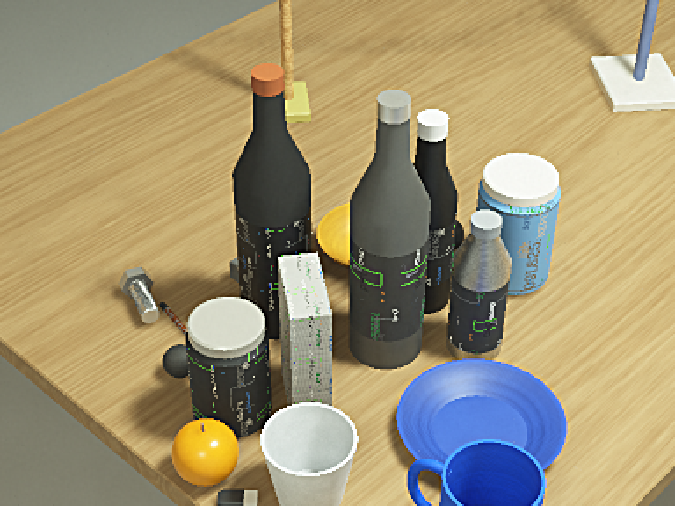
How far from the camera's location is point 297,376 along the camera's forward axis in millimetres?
1130

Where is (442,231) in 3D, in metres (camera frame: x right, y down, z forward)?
(0.106, -0.022, 1.244)

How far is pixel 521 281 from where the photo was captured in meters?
1.319

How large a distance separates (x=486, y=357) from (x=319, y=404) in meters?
0.224

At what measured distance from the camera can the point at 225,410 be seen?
1146 millimetres

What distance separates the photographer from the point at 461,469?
105.5 cm

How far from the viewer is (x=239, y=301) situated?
1147 millimetres

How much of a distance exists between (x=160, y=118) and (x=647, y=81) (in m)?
0.649

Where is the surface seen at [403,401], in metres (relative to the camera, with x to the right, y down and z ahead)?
(0.064, 0.144, 1.191)

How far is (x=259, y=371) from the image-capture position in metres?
1.134

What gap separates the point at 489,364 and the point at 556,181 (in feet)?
0.666

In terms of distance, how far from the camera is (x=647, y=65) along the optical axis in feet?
5.499

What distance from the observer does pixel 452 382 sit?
122.1 centimetres

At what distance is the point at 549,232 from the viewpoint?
1292 millimetres

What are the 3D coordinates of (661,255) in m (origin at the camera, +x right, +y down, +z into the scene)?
(0.367, 0.003, 1.390)
